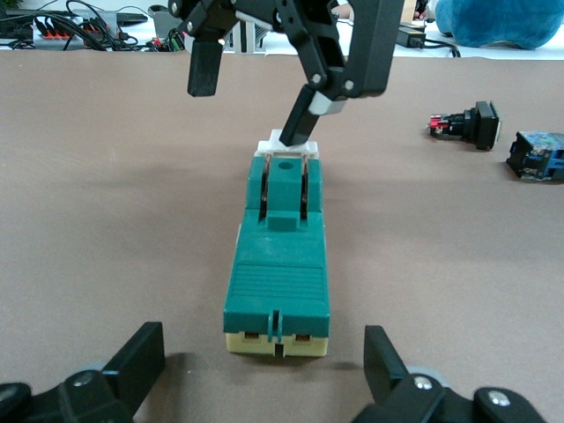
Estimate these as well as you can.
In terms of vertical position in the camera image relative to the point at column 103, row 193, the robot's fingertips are further down.
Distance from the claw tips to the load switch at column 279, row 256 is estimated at 0.04 m.
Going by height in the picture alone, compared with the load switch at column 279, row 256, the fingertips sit lower.
